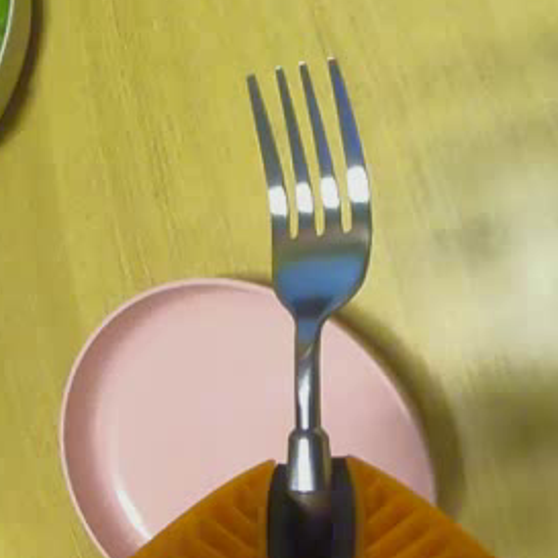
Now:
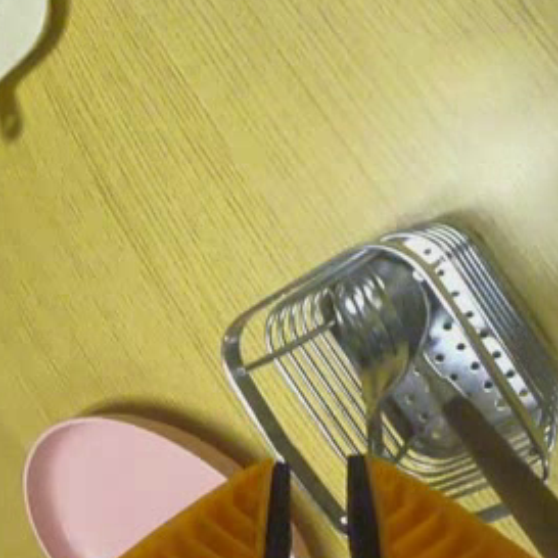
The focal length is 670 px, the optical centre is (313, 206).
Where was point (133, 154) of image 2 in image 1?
[372, 3]
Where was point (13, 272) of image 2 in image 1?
[160, 107]
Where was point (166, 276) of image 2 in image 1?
[370, 134]
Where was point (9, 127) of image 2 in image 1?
out of view
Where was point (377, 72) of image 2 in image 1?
out of view
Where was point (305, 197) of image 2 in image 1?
out of view
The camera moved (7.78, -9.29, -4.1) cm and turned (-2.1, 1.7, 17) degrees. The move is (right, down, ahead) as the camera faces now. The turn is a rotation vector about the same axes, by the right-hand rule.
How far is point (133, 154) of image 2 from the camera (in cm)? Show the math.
In image 1: (372, 3)
Lens distortion: too large to triangulate
Depth by eye ~ 34.3 cm
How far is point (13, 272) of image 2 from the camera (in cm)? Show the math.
In image 1: (160, 107)
Lens distortion: too large to triangulate
Depth by eye ~ 38.7 cm
